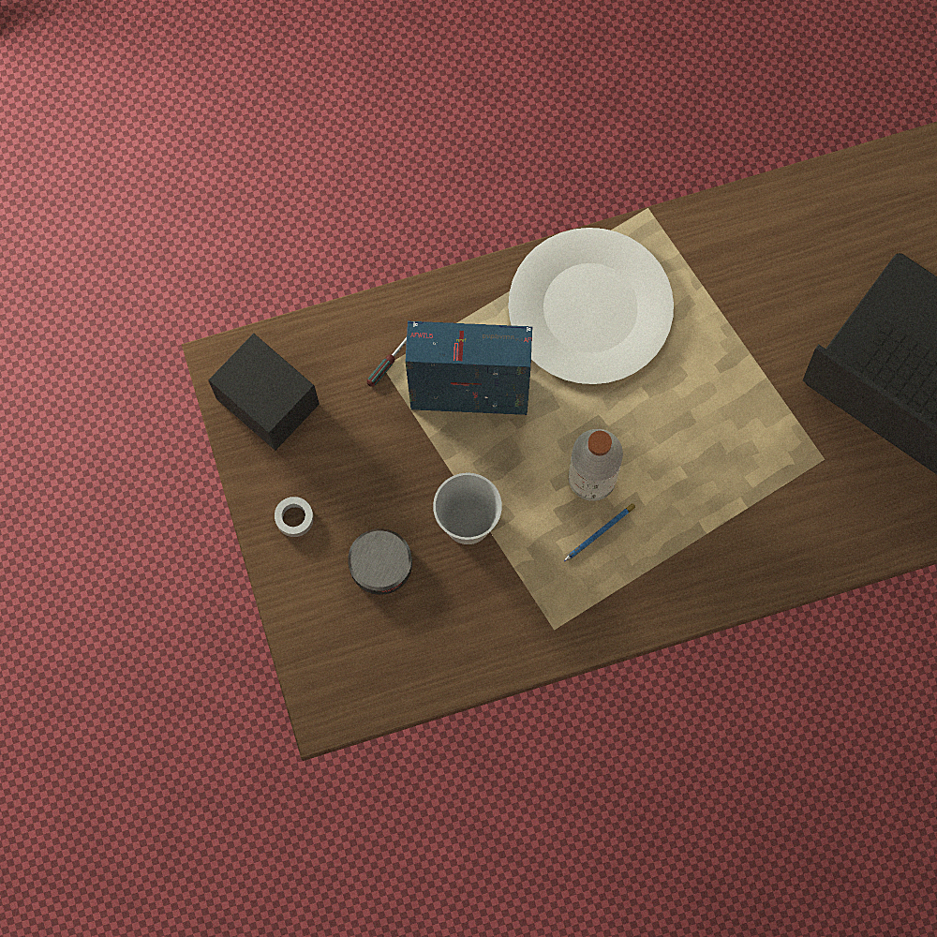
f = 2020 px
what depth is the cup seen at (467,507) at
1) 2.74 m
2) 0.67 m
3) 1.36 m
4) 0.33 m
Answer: 1) 2.74 m
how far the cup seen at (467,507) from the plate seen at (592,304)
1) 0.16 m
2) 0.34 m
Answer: 2) 0.34 m
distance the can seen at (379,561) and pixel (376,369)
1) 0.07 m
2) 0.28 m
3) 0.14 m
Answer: 2) 0.28 m
